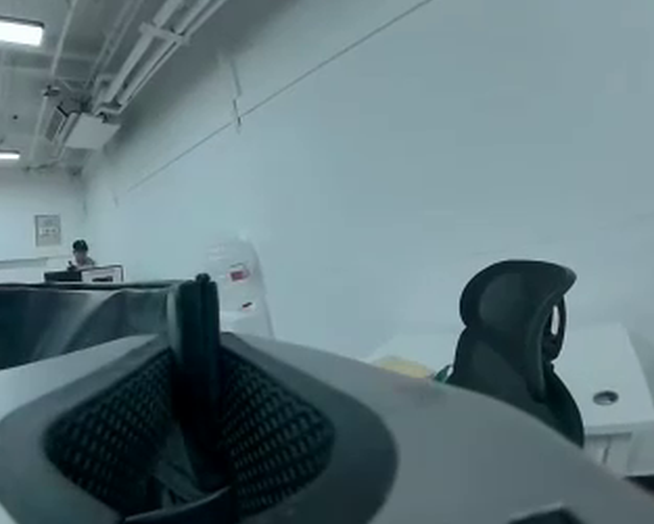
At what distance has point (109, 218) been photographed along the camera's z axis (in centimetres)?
388.3

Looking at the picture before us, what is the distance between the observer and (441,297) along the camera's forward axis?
1.535 metres

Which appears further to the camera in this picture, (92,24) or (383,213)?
(92,24)

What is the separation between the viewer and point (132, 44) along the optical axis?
222.7cm

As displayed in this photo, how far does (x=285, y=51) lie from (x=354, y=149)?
31.59 inches

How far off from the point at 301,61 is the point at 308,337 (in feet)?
5.487

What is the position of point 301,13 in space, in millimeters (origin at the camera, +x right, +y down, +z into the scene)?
(-34, -1462, 1570)

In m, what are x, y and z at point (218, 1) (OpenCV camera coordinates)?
(-0.535, -1.585, 1.435)

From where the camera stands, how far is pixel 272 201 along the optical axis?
79.12 inches

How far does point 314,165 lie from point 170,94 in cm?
191.0

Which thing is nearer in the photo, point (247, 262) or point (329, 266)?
point (329, 266)

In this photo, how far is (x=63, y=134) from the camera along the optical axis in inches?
108.37

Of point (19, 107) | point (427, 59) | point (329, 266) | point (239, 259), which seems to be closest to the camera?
point (427, 59)

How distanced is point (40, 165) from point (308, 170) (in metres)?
5.495

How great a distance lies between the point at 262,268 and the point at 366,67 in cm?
139.7

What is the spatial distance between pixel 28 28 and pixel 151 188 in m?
2.092

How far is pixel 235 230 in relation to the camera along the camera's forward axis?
227.4 cm

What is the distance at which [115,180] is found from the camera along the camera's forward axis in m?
3.577

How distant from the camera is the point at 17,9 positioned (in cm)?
126.1

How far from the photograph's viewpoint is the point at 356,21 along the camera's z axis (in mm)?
1427

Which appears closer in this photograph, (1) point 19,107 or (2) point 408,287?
(2) point 408,287

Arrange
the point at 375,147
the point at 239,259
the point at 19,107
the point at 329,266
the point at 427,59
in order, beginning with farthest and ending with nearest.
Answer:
1. the point at 19,107
2. the point at 239,259
3. the point at 329,266
4. the point at 375,147
5. the point at 427,59

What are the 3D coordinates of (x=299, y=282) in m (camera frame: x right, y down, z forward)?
(-0.161, 0.129, 2.004)
